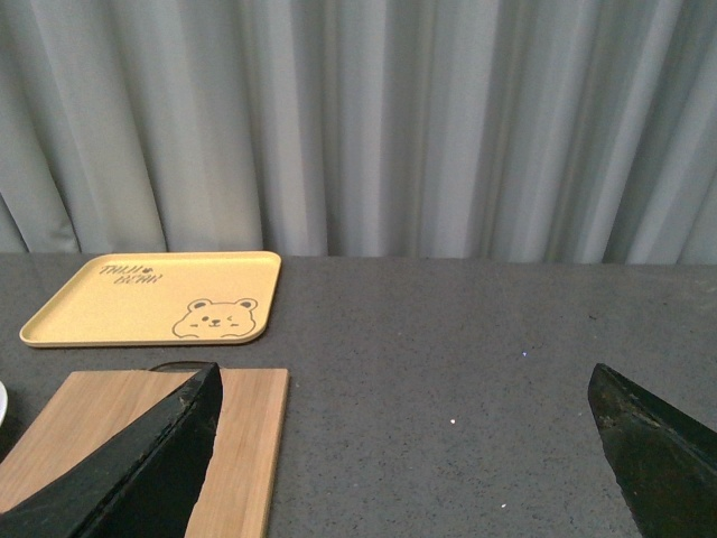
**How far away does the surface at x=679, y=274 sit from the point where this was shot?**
27.6 inches

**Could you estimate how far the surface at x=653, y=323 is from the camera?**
23.2 inches

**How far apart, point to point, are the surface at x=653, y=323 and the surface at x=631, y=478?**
23.9 inches

